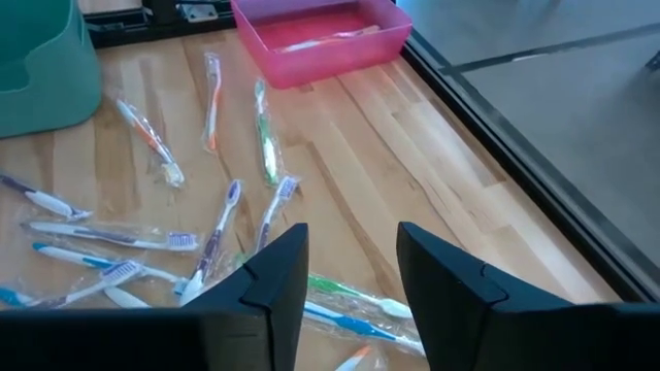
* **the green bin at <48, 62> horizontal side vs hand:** left
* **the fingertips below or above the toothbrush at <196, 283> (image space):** above
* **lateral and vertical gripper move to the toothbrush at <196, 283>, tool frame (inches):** left by 5.3, down by 5.6
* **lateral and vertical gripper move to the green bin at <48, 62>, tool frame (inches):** left by 12.1, up by 2.0
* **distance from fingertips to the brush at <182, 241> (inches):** 11.3
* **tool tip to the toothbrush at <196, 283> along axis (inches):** 6.4
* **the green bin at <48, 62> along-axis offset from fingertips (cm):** 28.0
